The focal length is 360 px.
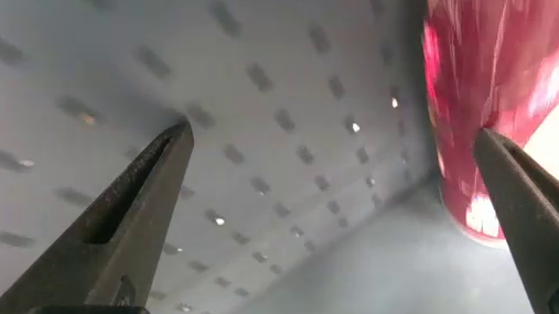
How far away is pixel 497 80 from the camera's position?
10.8 cm

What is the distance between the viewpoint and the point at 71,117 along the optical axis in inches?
4.19

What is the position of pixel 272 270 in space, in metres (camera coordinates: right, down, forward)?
(-0.004, 0.069, 0.218)

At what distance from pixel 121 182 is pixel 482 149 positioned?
111 mm

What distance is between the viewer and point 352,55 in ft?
0.45

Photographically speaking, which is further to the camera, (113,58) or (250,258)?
(250,258)

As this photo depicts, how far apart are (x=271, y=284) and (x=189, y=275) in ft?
0.21

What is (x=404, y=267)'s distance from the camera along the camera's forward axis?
211mm

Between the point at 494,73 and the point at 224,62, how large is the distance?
0.277 feet

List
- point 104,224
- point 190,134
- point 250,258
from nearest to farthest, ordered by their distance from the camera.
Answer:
point 104,224
point 190,134
point 250,258

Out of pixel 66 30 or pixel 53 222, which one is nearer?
pixel 66 30

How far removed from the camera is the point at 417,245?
0.706 ft

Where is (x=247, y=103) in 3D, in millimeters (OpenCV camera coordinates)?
(-11, -19, 130)

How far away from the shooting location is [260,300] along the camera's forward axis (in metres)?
0.23

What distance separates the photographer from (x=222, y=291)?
0.680 ft

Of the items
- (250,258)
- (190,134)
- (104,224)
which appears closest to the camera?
(104,224)

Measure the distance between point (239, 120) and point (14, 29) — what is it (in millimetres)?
68

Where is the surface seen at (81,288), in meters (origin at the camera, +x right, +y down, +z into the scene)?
(-0.038, 0.025, 0.070)

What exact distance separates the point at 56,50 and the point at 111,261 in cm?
5.6

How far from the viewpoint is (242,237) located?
0.18 m

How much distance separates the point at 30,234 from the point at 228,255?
8.7cm

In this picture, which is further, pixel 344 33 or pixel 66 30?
pixel 344 33

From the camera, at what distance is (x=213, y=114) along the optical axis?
0.415 ft
